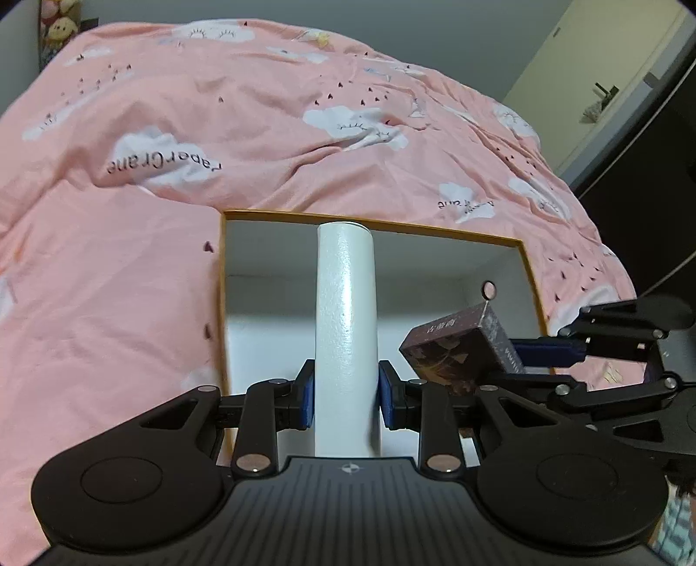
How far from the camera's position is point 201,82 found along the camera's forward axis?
371 mm

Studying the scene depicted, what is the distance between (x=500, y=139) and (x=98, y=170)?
963mm

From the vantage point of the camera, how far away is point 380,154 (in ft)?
1.707

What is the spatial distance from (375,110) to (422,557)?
2.243ft

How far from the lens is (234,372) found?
26.3cm

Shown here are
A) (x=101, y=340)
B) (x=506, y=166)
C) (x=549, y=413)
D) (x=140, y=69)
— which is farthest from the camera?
(x=506, y=166)

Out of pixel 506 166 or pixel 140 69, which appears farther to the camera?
pixel 506 166

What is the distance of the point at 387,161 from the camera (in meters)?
0.531

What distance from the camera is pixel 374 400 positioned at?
0.126 m

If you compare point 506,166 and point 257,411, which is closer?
point 257,411

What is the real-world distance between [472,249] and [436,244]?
4.5cm

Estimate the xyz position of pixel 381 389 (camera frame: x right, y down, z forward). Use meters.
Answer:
(0.013, 0.040, 0.129)

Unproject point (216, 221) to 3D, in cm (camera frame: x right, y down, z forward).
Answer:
(-13.8, -7.3, 31.0)

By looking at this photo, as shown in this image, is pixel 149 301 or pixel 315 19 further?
pixel 315 19

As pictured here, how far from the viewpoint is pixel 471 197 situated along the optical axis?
1.921 ft

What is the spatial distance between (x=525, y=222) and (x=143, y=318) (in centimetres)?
66.8

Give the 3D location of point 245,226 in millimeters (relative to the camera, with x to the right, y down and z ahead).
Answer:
(-75, -47, 222)

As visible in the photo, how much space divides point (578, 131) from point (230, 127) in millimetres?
2192

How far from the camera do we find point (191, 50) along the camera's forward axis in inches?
19.83

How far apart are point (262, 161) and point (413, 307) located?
10.95 inches

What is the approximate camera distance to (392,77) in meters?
0.760

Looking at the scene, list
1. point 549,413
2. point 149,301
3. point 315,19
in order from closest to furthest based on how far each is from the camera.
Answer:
point 549,413 < point 149,301 < point 315,19

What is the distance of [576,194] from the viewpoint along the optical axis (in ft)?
5.738
